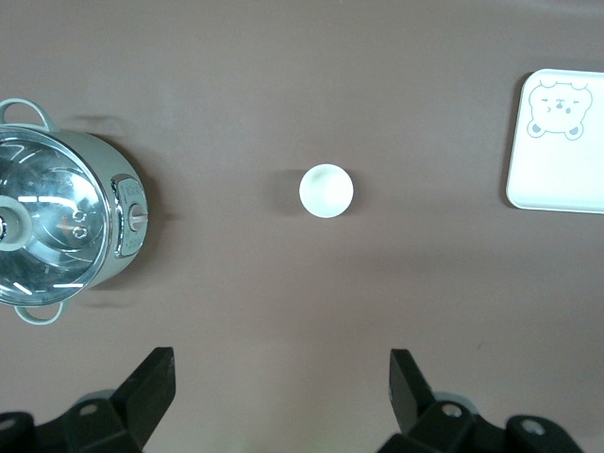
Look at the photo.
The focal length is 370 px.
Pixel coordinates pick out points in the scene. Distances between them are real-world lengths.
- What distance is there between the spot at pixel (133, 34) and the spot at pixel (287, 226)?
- 38.6 cm
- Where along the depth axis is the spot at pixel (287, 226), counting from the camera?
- 61.7 cm
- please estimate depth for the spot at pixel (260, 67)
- 57.4 cm
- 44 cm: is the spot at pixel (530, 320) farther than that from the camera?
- Yes
